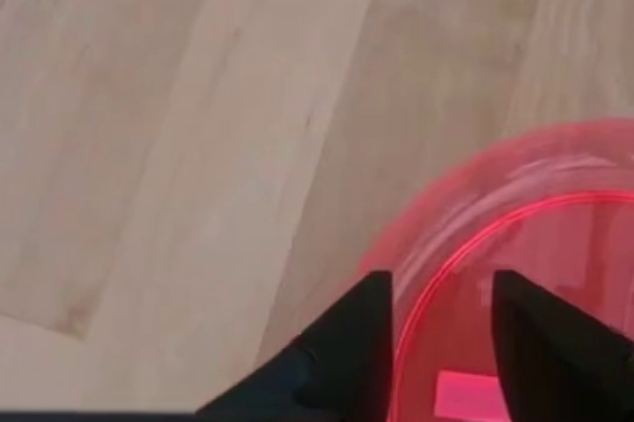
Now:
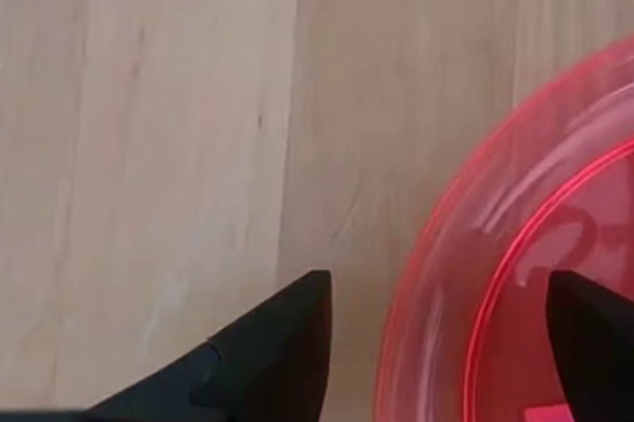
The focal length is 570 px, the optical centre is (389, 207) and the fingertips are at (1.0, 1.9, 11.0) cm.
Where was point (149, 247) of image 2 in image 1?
[200, 204]
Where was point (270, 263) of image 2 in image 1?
[289, 235]
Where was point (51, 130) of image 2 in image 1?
[148, 93]
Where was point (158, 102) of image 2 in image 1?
[235, 90]
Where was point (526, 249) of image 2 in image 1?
[464, 259]
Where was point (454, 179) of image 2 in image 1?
[426, 189]
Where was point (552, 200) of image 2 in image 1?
[495, 225]
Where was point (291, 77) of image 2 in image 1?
[339, 96]
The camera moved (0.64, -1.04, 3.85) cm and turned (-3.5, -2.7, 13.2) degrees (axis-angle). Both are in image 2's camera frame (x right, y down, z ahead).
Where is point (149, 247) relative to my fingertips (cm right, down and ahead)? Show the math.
Match in image 1: (200, 204)
Lens distortion: small
Without the rotation = (200, 204) rotated by (3.5, 2.7, -13.2) degrees = (229, 209)
Parallax in x = 229 - 149 = 80 px
Pixels from centre = 229 - 389 = -160 px
Depth = (focal length * move right - pixels from centre * move ahead) / parallax = (570 * 0.64 - (-160) * 3.85) / 80 = (364.8 - (-616)) / 80 = 980.8 / 80 = 12.3 cm
Right of the camera = (x - centre x) * depth / focal length = (149 - 389) * 12.3 / 570 = -5.2 cm
Down from the camera = (y - centre y) * depth / focal length = (247 - 207) * 12.3 / 570 = 0.9 cm
Offset = (right, down, depth) - fingertips = (-5.2, 0.9, 12.3) - (1.0, 1.9, 11.0) = (-6.2, -1.0, 1.3) cm
Between the fingers? no
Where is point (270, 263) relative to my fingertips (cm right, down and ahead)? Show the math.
Match in image 1: (289, 235)
Lens distortion: small
Without the rotation = (289, 235) rotated by (3.5, 2.7, -13.2) degrees = (321, 219)
Parallax in x = 321 - 270 = 51 px
Pixels from centre = 321 - 389 = -68 px
Depth = (focal length * move right - pixels from centre * move ahead) / parallax = (570 * 0.64 - (-68) * 3.85) / 51 = (364.8 - (-261.8)) / 51 = 626.6 / 51 = 12.3 cm
Right of the camera = (x - centre x) * depth / focal length = (270 - 389) * 12.3 / 570 = -2.6 cm
Down from the camera = (y - centre y) * depth / focal length = (263 - 207) * 12.3 / 570 = 1.2 cm
Offset = (right, down, depth) - fingertips = (-2.6, 1.2, 12.3) - (1.0, 1.9, 11.0) = (-3.6, -0.7, 1.3) cm
Between the fingers? maybe
